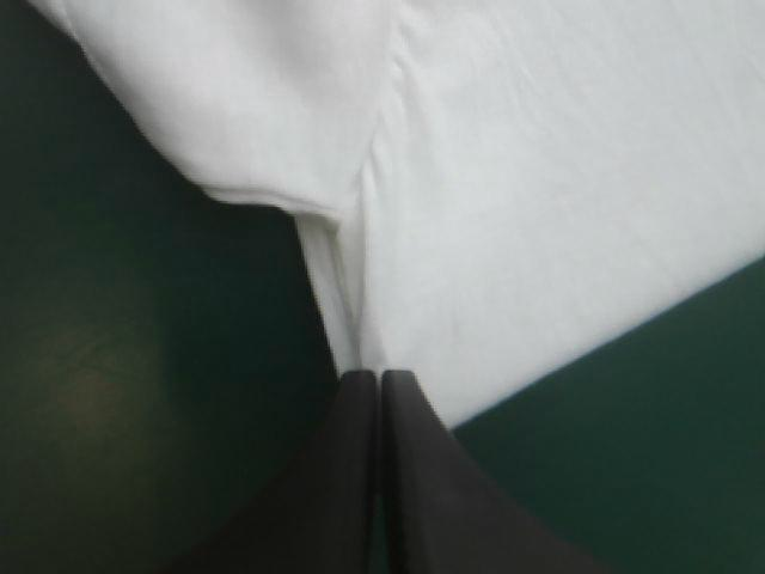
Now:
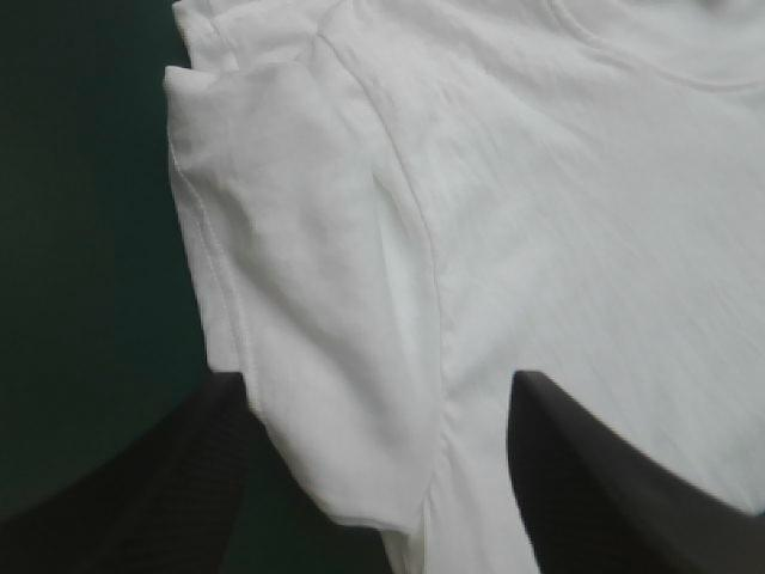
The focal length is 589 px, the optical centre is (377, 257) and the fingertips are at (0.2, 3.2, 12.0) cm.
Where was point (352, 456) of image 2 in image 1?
[238, 90]
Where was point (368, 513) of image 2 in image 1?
[266, 182]
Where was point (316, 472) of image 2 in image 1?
[171, 116]
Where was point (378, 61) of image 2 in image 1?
out of view
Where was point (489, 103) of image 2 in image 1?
out of view
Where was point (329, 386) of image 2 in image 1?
out of view
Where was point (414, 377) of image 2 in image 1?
out of view
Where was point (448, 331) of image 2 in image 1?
out of view
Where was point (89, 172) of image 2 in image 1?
out of view
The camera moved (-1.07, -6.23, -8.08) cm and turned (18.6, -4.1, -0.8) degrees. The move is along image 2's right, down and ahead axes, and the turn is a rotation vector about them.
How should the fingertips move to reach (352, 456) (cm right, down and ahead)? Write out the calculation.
Same point in image 1: (238, 90)
Lens distortion: small
With the camera's turn undone = (238, 90) rotated by (-18.6, 4.1, 0.8) degrees = (287, 285)
Disparity in y = 285 - 456 = -171 px
Pixels from centre = 285 - 257 = 28 px
Depth = (focal length * move down - pixels from centre * move ahead) / disparity = (589 * (-6.23) - 28 * (-8.08)) / (-171) = (-3669.47 - (-226.24)) / (-171) = -3443.23 / (-171) = 20.1 cm
Right of the camera = (x - centre x) * depth / focal length = (352 - 377) * 20.1 / 589 = -0.9 cm
Down from the camera = (y - centre y) * depth / focal length = (456 - 257) * 20.1 / 589 = 6.8 cm
From the fingertips = (right, down, depth) - fingertips = (-0.9, 6.8, 20.1) - (0.2, 3.2, 12.0) = (-1.1, 3.6, 8.1) cm
Would the fingertips close on that exact spot? no
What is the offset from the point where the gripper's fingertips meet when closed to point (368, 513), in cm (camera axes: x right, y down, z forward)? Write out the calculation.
Same point in image 1: (266, 182)
Lens distortion: small
With the camera's turn undone = (266, 182) rotated by (-18.6, 4.1, 0.8) degrees = (308, 374)
Disparity in y = 374 - 513 = -139 px
Pixels from centre = 374 - 257 = 117 px
Depth = (focal length * move down - pixels from centre * move ahead) / disparity = (589 * (-6.23) - 117 * (-8.08)) / (-139) = (-3669.47 - (-945.36)) / (-139) = -2724.11 / (-139) = 19.6 cm
Right of the camera = (x - centre x) * depth / focal length = (368 - 377) * 19.6 / 589 = -0.3 cm
Down from the camera = (y - centre y) * depth / focal length = (513 - 257) * 19.6 / 589 = 8.5 cm
From the fingertips = (right, down, depth) - fingertips = (-0.3, 8.5, 19.6) - (0.2, 3.2, 12.0) = (-0.5, 5.3, 7.6) cm
Would the fingertips close on that exact spot? no
